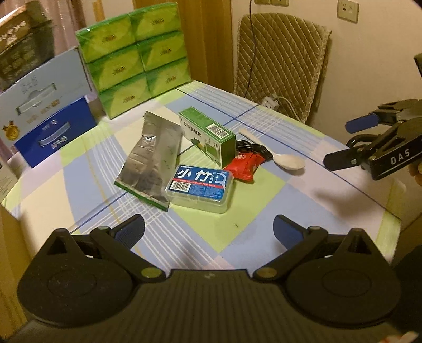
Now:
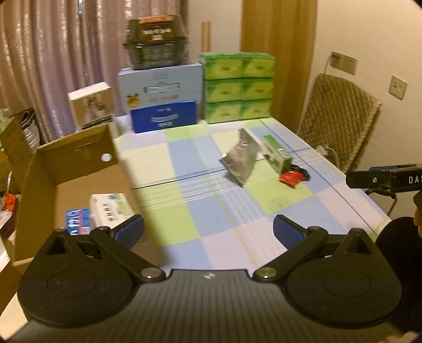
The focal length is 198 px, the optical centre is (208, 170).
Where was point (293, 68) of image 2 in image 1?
[210, 18]
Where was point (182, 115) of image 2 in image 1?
[74, 121]
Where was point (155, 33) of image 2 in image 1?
[9, 35]
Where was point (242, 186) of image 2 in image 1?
[166, 209]
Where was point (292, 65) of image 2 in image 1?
[207, 15]
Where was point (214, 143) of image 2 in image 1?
[118, 147]
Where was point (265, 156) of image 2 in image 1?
[193, 141]
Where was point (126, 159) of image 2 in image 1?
[25, 211]
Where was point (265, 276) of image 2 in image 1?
on the gripper
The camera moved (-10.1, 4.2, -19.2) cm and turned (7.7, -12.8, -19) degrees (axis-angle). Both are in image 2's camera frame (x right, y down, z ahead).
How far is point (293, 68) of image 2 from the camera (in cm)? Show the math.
Same point in image 1: (210, 18)
Lens distortion: too large to triangulate
Depth by eye ~ 96.1 cm
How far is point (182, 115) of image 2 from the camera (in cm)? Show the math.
Same point in image 1: (74, 121)
Lens distortion: too large to triangulate
Depth by eye ~ 67.3 cm
